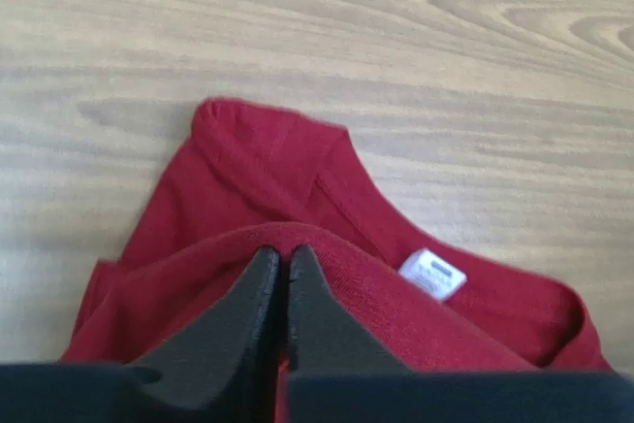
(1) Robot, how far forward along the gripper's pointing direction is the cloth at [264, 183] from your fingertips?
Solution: Along where the gripper points, the separation between its tips and the cloth at [264, 183] is 0.087 m.
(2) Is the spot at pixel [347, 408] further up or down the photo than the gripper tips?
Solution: The spot at pixel [347, 408] is further down in the photo.
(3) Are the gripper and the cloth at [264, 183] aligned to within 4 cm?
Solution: No
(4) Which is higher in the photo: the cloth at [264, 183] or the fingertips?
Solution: The cloth at [264, 183] is higher in the photo.
